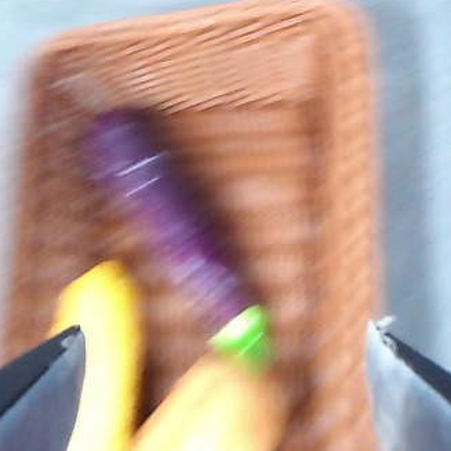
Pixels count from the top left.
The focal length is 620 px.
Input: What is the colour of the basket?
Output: The basket is orange-brown.
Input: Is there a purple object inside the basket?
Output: Yes, there is a purple object inside the basket.
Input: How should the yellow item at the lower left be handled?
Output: Grasp gently, without squeezing.
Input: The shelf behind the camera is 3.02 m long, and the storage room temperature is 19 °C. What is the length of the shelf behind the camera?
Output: The shelf behind the camera is 3.02 m long.
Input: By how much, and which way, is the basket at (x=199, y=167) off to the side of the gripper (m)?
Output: left: 0.022 metres
